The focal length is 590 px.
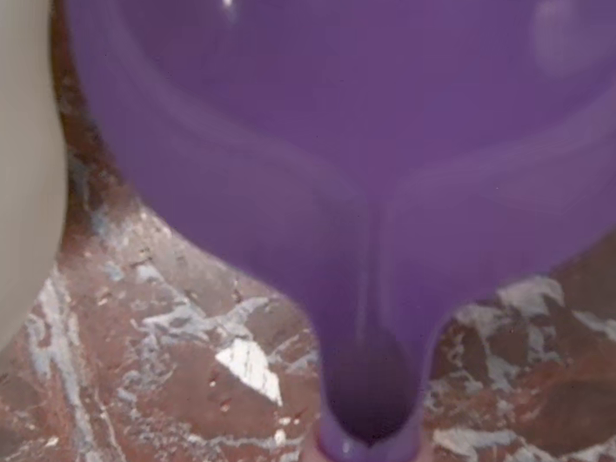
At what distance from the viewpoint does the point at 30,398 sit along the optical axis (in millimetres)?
134

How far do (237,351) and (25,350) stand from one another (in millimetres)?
46

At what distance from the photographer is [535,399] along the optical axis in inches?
4.54

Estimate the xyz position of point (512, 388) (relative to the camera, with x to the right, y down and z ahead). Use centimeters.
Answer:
(4.2, 3.0, 11.5)

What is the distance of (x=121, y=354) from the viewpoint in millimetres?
125

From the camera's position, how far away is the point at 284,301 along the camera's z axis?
11.4cm

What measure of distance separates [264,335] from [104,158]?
43 millimetres

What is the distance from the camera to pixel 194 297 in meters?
0.12

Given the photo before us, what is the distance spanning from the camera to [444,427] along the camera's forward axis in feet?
0.40

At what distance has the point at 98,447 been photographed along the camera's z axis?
13.7cm

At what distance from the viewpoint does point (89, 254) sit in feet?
0.38

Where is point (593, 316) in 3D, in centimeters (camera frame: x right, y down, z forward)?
(5.4, 1.5, 10.6)

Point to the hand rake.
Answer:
[371,84]
